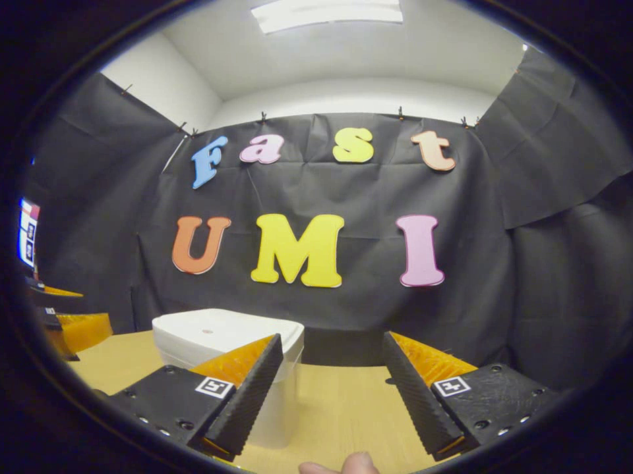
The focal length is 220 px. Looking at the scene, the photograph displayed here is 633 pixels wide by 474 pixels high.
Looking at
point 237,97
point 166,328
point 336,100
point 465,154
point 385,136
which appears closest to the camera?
point 166,328

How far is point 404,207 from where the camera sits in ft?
2.515

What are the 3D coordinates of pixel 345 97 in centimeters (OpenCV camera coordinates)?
(20.2, -128.3, 132.1)

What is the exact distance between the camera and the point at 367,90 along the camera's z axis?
1335mm

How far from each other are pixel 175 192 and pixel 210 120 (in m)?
1.173

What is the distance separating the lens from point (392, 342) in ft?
0.419

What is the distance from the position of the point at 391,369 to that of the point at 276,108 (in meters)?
1.905

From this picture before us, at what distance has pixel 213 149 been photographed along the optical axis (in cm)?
105.8

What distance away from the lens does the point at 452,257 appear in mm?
653

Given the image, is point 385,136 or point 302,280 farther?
point 385,136

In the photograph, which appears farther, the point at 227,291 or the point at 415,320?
the point at 227,291

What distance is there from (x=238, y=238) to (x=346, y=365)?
0.719m

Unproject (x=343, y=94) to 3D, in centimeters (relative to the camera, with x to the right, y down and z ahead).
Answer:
(18.5, -134.2, 134.3)

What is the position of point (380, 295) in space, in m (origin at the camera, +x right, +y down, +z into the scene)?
(0.220, 0.231, 0.674)

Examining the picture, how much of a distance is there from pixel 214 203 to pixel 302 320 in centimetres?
72.1

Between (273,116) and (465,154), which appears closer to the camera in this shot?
(465,154)

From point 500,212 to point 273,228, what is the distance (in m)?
0.962

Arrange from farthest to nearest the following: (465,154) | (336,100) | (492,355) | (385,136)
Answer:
(336,100), (385,136), (465,154), (492,355)

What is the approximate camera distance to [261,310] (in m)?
0.737

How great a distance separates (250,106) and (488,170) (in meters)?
1.905

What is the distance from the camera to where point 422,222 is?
71.4cm

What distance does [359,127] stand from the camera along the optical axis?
3.067ft

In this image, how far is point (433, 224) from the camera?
69.8cm
